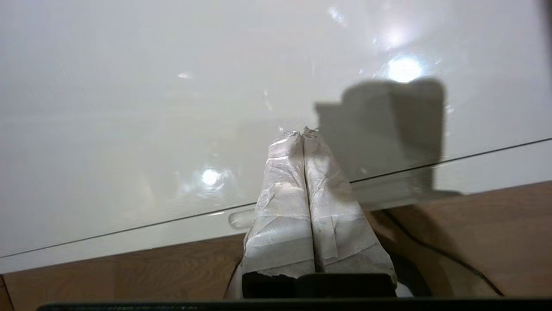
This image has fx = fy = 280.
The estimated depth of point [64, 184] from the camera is 24.1 cm.
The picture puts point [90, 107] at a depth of 21.5 cm.
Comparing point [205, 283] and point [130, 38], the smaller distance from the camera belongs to point [130, 38].
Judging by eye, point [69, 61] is 21.3 cm from the camera.
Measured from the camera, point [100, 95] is 21.1 cm away.
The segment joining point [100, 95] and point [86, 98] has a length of 1.4 cm.
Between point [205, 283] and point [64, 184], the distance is 90.8 cm.
